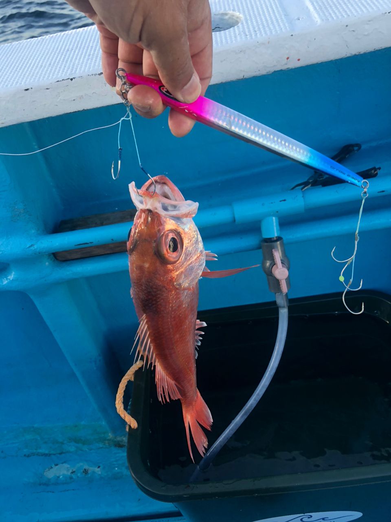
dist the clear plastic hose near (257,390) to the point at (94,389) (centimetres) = 35.8
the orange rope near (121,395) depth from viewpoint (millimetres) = 899
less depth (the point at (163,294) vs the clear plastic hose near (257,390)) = point at (163,294)
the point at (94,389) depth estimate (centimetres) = 107.0
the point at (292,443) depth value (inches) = 40.4
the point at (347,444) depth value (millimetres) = 1006
